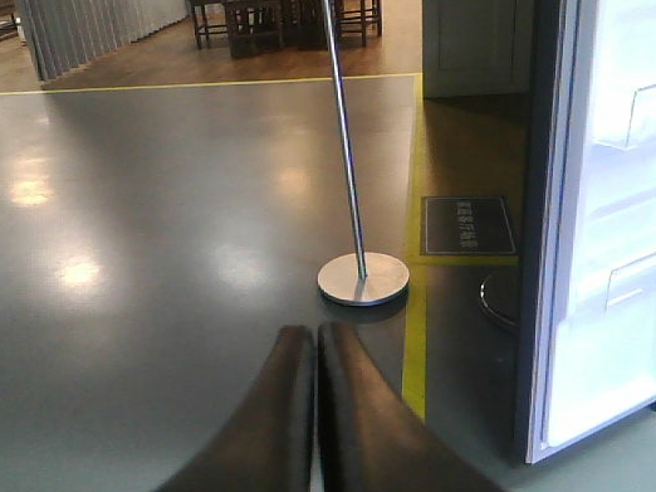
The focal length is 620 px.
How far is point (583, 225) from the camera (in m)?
0.974
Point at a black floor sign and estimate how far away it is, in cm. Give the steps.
Pixel: (460, 224)
Opposite edges: (424, 225), (509, 225)
Size in the image = 509 - 424 = 85 px
True size: about 27.3 cm
Depth = focal length * true size / size in the image = 620 * 27.3 / 85 = 199.1 cm
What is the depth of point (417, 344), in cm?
153.8
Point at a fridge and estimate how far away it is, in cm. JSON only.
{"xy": [627, 212], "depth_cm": 102.2}
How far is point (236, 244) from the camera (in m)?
2.098
